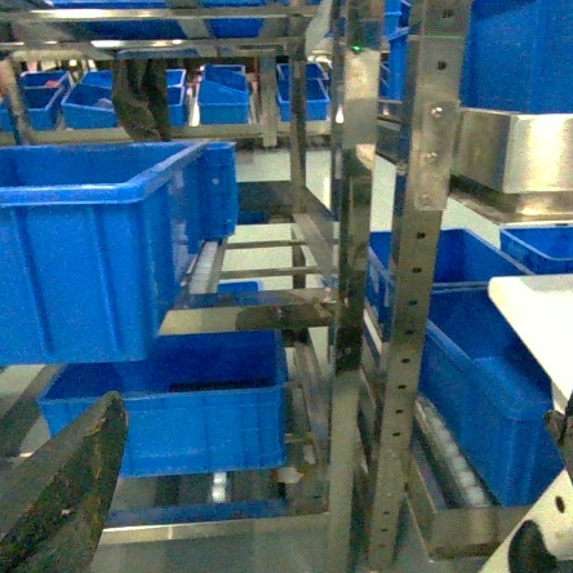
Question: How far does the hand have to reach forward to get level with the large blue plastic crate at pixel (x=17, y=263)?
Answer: 33.1 cm

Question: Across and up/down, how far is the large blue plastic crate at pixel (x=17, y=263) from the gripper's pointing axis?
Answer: left 25.4 cm; down 13.6 cm

